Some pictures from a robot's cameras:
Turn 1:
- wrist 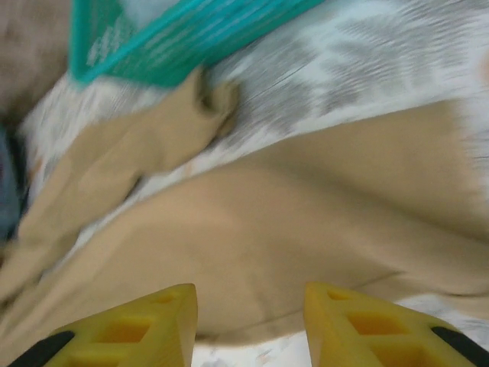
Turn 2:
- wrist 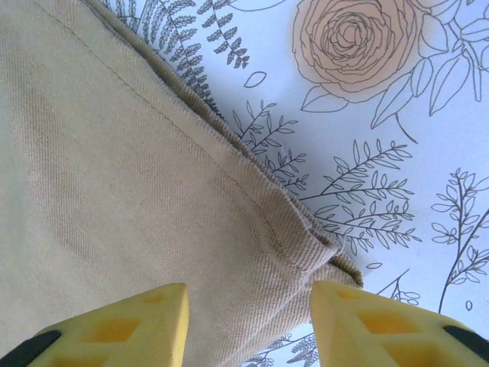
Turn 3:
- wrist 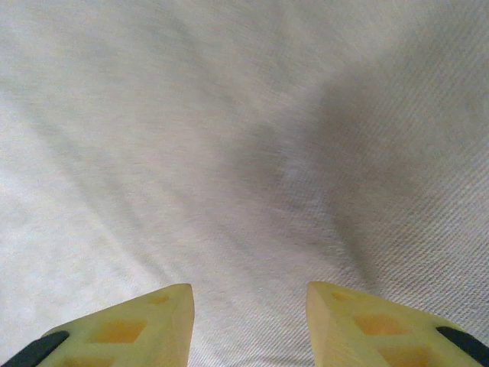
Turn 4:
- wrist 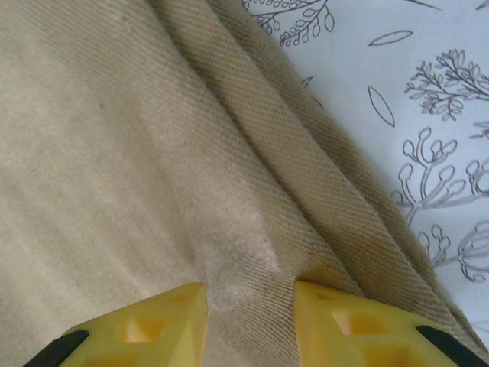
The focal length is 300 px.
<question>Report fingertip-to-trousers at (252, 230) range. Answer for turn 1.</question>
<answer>approx. 193 millimeters</answer>
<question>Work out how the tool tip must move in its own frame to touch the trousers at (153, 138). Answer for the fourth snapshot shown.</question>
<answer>32 millimeters left, 43 millimeters up, 28 millimeters forward</answer>
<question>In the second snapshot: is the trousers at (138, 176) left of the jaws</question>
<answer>yep</answer>
